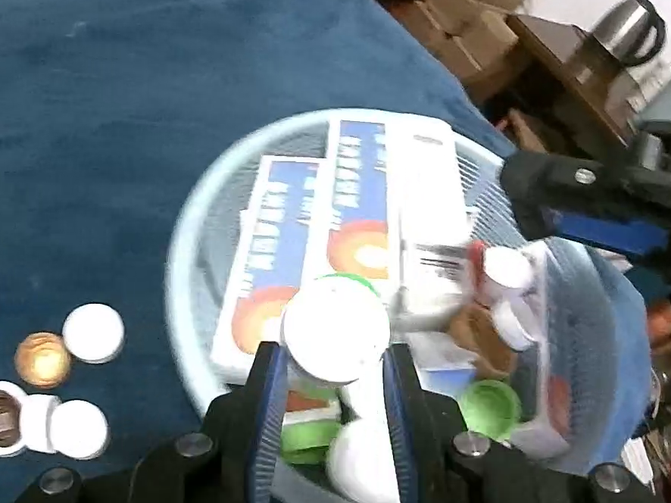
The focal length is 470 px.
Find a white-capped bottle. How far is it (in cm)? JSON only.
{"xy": [335, 338], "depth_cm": 12.1}
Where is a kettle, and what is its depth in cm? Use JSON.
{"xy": [633, 26], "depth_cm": 98.0}
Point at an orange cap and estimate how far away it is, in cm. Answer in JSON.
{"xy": [42, 357], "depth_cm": 20.3}
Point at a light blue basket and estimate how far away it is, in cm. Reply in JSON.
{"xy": [205, 226], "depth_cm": 21.4}
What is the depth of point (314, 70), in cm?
42.1
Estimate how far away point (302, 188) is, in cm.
24.0
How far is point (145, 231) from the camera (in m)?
0.28
